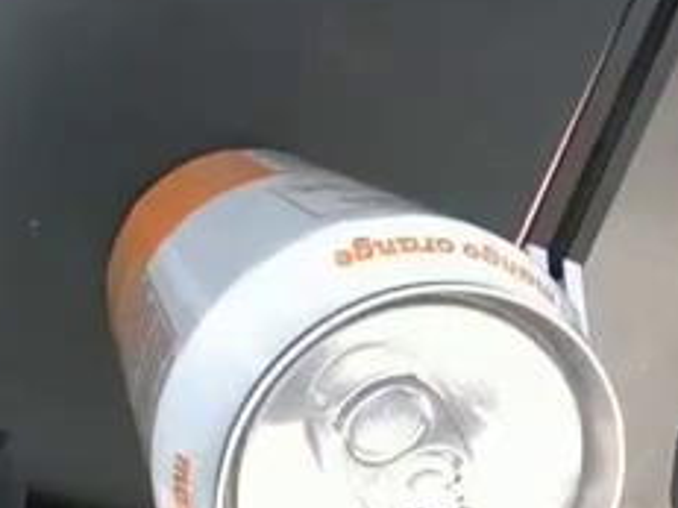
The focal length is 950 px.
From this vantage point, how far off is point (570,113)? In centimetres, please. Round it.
approximately 25 cm
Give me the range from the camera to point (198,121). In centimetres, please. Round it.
approximately 22 cm
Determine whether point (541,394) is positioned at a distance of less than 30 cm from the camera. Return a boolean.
true
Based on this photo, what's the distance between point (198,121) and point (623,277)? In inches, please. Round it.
approximately 42 in
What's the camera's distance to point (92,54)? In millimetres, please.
approximately 211 mm
